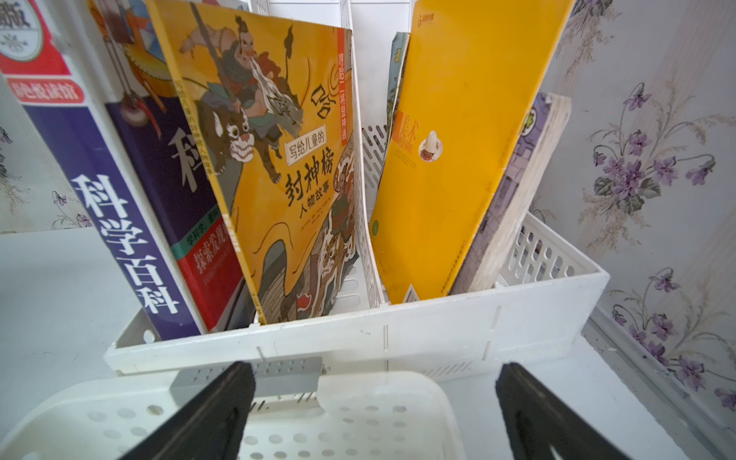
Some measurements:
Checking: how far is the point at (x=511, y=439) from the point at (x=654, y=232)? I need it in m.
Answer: about 0.327m
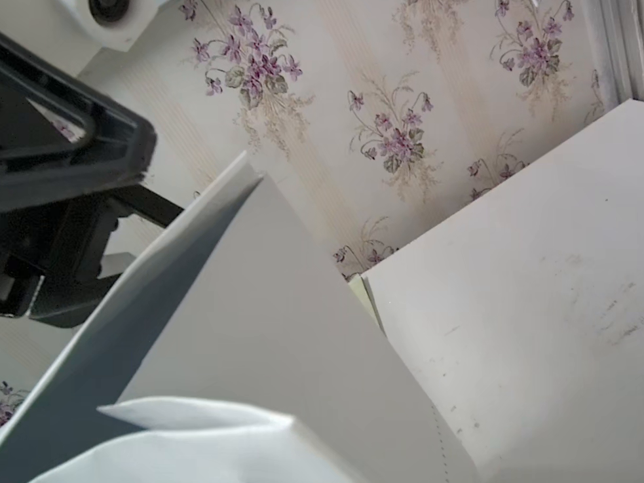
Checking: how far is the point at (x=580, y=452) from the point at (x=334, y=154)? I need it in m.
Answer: about 0.428m
